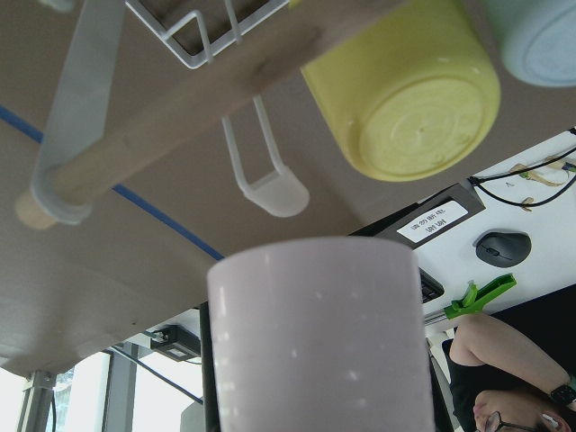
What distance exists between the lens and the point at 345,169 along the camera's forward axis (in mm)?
387

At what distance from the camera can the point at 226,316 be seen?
0.342ft

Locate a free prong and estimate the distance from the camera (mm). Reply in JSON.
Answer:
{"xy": [269, 189], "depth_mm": 159}

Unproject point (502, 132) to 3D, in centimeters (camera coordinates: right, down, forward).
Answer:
(19.5, -7.5, 38.0)

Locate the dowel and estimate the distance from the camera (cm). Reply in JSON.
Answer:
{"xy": [208, 98], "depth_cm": 10.5}

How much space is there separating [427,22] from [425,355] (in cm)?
10.3

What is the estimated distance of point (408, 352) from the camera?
10.3cm

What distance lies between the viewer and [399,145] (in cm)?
15.0

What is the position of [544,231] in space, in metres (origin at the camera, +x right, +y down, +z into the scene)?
(0.450, 0.030, 0.731)

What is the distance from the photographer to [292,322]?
9.4 centimetres

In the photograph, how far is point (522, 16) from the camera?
0.419 feet

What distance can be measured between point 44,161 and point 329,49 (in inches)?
3.61

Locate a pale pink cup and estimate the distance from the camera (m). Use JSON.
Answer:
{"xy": [315, 342], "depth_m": 0.093}

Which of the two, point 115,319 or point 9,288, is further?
point 115,319

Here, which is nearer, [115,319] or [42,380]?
[115,319]

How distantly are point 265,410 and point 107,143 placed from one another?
8.2 centimetres

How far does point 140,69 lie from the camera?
28.0cm

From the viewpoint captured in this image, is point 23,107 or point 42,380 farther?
point 42,380

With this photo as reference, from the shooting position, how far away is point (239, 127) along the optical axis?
1.084 feet

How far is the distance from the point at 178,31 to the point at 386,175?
0.180m
